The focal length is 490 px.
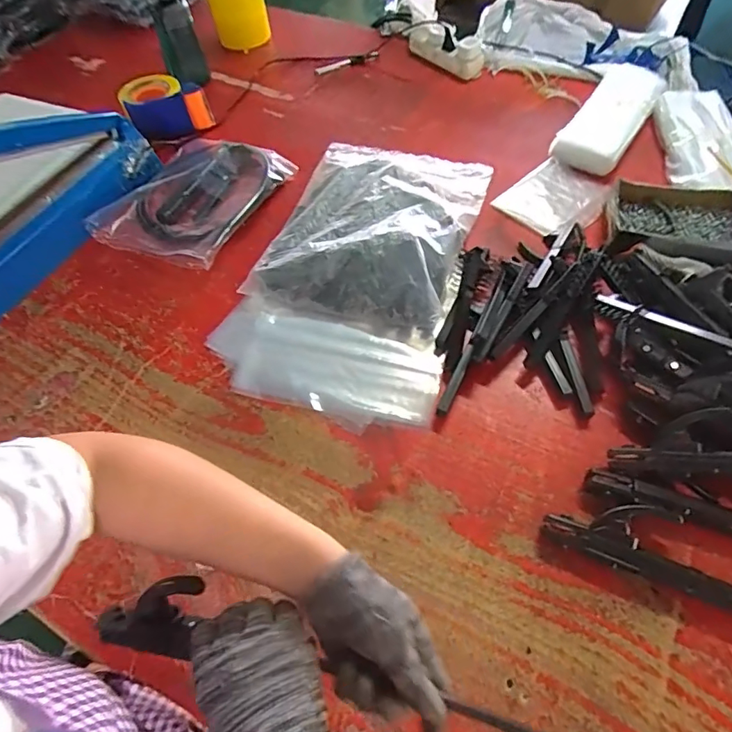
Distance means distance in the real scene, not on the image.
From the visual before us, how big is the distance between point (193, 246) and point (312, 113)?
414 mm

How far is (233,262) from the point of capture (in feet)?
2.483

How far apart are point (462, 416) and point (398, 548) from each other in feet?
0.574

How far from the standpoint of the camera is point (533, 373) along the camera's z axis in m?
0.620

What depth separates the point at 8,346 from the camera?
690mm

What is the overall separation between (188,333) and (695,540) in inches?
25.77

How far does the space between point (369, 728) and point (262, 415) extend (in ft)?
1.123

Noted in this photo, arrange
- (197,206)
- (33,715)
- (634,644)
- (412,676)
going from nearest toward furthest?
(33,715) < (412,676) < (634,644) < (197,206)

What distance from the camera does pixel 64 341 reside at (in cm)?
69.1

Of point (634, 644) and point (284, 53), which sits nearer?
point (634, 644)

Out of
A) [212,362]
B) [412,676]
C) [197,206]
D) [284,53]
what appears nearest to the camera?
[412,676]

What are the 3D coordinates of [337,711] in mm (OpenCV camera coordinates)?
(-26, 311, 441)

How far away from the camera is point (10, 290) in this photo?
71.6 centimetres

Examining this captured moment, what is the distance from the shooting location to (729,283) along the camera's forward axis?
61.7 centimetres

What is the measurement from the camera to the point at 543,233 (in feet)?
2.479

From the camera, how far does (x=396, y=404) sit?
616 mm

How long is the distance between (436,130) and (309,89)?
0.942 feet

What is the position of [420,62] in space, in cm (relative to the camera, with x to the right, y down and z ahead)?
(11.5, -64.2, 103.3)

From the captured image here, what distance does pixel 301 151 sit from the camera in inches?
36.45

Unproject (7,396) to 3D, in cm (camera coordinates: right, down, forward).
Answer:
(-47.1, 4.0, 64.4)

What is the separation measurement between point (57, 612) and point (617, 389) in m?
0.669

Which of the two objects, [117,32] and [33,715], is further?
[117,32]
